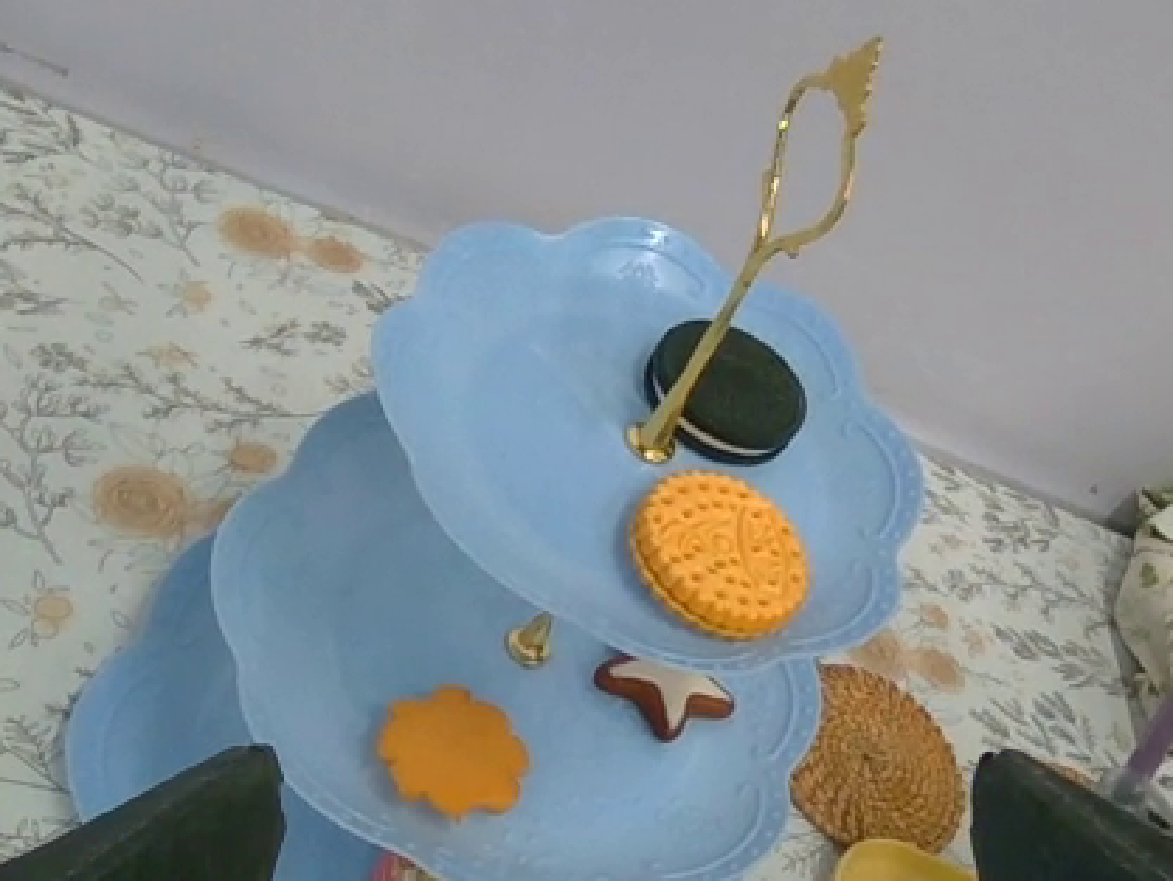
**Question:** How much jaw opening does the orange biscuit at (718, 553) require? Answer in mm. Format: JSON
**Answer:** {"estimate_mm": 48}

**Question:** How far back from the lens is the top tier? Answer in mm. Format: JSON
**Answer:** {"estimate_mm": 324}

**Question:** Based on this photo, what's the distance between the top tier at (513, 350) and the orange biscuit at (718, 553)? Answer in mm. Format: JSON
**Answer:** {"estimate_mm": 80}

**Question:** How far is the black sandwich cookie from where the picture was taken? Answer in mm. Format: JSON
**Answer:** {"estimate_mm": 336}

**Question:** Report the depth value at the orange biscuit at (718, 553). Answer in mm. Format: JSON
**Answer:** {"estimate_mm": 302}

